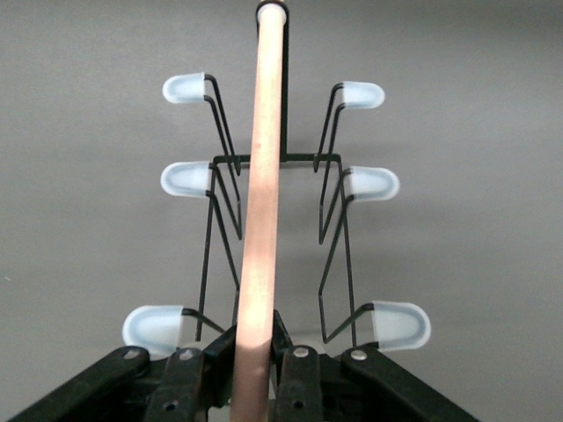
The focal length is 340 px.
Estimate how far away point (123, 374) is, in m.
0.100
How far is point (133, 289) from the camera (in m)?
0.433
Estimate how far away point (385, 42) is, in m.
0.399
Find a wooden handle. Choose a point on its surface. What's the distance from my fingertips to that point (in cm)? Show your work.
Where the fingertips would meet: pixel (262, 343), depth ≈ 16.4 cm
Wooden handle: pixel (249, 404), depth ≈ 11.9 cm
Ahead = object depth − fingertip depth = 11.9 − 16.4 = -4.5 cm
Right of the fingertips ≈ -0.2 cm
Down from the fingertips ≈ 0.5 cm
Distance = √(ahead² + right² + down²) = √((-4.5)² + (-0.2)² + 0.5²) = 4.5 cm
